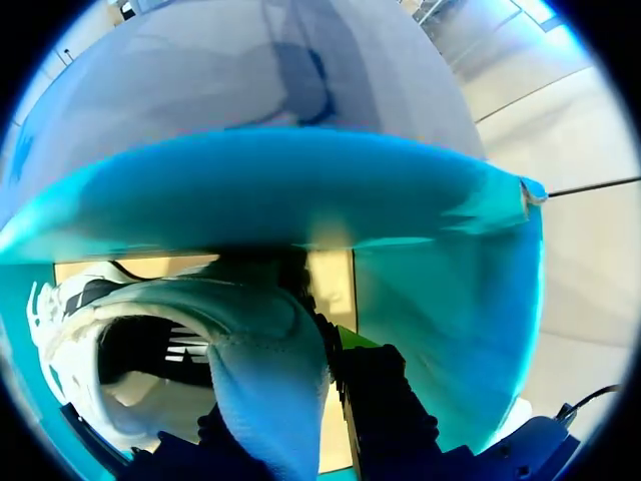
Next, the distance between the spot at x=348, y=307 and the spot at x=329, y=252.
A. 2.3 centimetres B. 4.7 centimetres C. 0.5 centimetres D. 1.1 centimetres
B
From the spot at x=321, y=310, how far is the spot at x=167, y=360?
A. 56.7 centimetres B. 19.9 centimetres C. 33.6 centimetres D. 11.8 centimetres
D
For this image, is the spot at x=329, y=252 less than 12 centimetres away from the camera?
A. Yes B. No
B
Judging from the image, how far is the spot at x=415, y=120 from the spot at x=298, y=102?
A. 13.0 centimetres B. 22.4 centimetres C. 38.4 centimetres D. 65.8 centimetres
A
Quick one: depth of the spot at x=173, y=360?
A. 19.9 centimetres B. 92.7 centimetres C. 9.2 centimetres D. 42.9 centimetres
C
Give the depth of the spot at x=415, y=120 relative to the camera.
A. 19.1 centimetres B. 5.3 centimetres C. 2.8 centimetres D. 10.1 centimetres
A
